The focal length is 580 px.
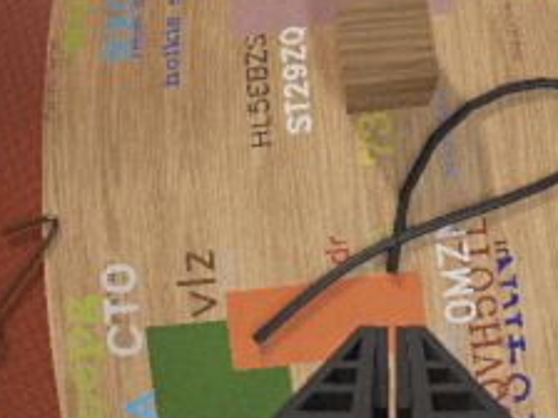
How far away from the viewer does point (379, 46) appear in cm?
25.5

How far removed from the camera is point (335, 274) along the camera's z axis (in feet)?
0.919

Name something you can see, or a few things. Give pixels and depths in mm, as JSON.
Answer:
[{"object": "block", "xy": [387, 53], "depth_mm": 254}]

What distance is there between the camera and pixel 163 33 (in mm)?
321

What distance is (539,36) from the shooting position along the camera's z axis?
28.8 centimetres
